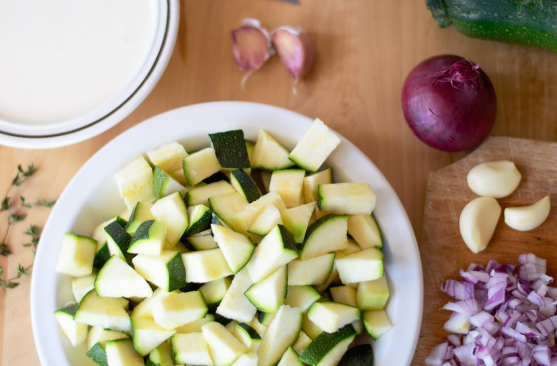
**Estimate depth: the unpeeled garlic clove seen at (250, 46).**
about 0.544 metres

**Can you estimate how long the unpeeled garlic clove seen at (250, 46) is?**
about 0.048 metres

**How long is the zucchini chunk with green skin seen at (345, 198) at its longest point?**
about 0.034 metres

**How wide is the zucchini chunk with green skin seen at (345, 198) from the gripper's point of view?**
about 0.018 metres

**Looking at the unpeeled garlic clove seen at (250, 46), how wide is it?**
about 0.028 metres

